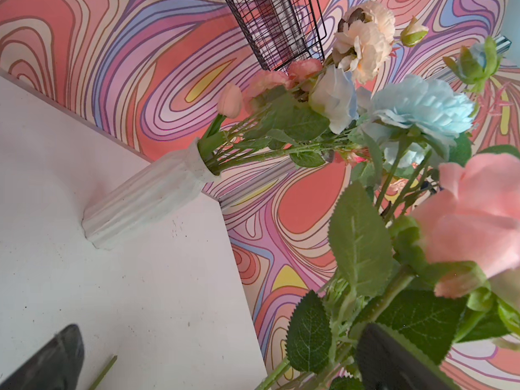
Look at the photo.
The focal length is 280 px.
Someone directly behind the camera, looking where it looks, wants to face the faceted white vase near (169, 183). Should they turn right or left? Left
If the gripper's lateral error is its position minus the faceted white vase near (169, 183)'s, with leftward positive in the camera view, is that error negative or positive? Negative
